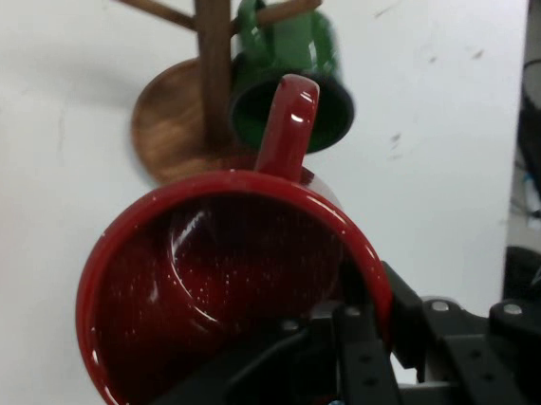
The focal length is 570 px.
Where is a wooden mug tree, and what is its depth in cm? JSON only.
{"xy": [182, 137], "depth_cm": 46.6}
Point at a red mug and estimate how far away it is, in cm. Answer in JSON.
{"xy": [222, 251], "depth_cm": 23.1}
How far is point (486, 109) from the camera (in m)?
0.53
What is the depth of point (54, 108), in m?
0.48
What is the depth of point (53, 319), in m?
0.41
